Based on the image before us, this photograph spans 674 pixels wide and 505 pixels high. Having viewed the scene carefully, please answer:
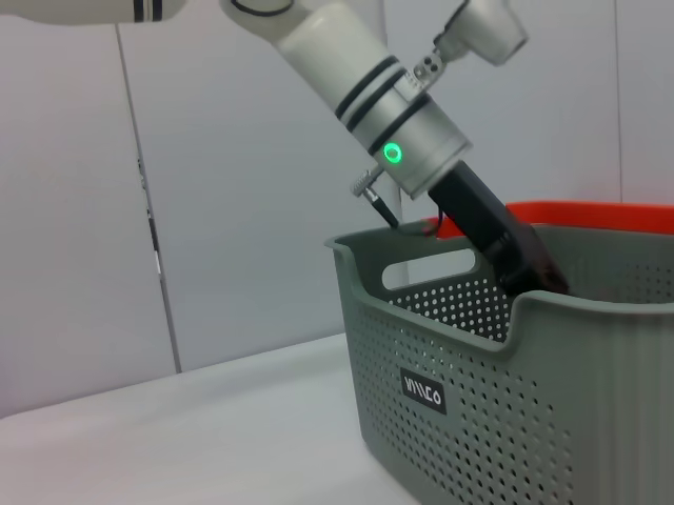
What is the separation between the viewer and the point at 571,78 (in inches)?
25.83

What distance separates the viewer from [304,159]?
2.969 ft

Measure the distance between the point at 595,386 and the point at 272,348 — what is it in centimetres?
65.6

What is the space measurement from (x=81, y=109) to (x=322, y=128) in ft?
1.03

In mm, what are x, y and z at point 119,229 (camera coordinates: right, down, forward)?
(-288, -32, 824)

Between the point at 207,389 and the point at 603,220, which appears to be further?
the point at 207,389

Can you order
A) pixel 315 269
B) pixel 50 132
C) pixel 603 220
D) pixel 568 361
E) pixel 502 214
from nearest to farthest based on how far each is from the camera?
pixel 568 361
pixel 502 214
pixel 603 220
pixel 50 132
pixel 315 269

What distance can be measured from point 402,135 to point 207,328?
0.51 meters

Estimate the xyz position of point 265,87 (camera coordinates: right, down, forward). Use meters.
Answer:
(-0.106, -0.227, 0.869)

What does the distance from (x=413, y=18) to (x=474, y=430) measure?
62.1 cm

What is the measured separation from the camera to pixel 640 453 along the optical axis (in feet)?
1.01

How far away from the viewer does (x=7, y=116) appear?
75.8 cm

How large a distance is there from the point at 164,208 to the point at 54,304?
7.12 inches

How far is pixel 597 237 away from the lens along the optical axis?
61.4 centimetres

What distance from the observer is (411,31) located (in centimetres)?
86.4

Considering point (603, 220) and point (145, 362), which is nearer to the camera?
point (603, 220)

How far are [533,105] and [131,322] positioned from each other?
568 millimetres

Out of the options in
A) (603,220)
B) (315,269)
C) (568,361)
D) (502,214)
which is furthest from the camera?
(315,269)

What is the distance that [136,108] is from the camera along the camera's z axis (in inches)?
31.91

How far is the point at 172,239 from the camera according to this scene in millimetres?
851

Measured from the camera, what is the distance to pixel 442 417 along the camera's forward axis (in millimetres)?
440

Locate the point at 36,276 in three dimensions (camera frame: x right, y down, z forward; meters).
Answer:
(-0.380, 0.026, 0.796)
